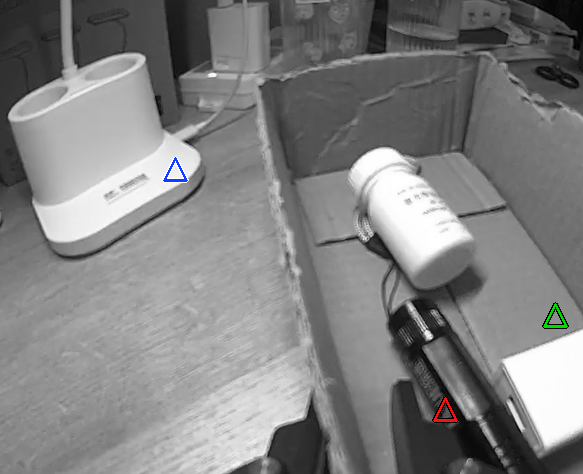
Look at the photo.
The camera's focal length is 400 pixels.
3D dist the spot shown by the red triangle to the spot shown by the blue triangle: 18.6 cm
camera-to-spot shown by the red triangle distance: 10.9 cm
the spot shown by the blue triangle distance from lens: 22.4 cm
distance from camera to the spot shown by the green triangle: 14.0 cm
